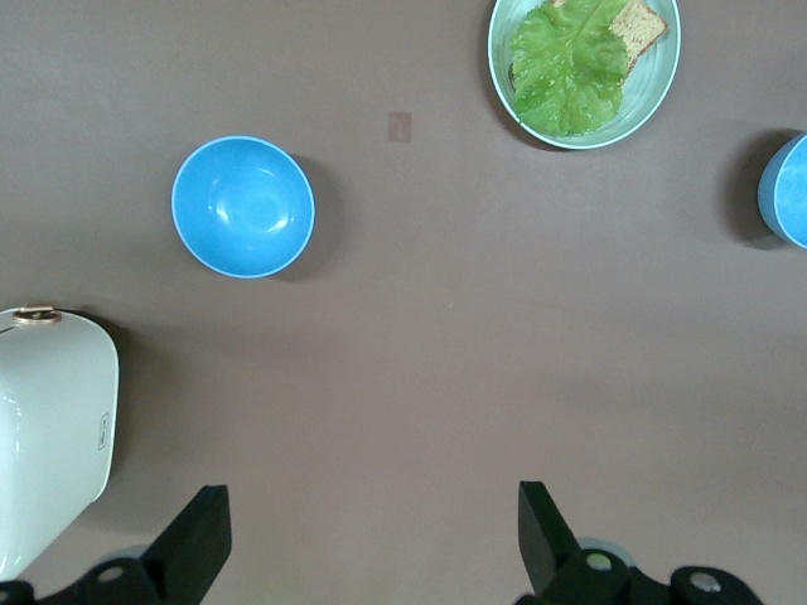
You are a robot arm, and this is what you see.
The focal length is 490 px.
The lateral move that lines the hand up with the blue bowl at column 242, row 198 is 16.3 centimetres left.
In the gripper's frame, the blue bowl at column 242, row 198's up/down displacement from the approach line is 14.6 centimetres up.
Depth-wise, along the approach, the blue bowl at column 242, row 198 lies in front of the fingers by 36.1 centimetres.
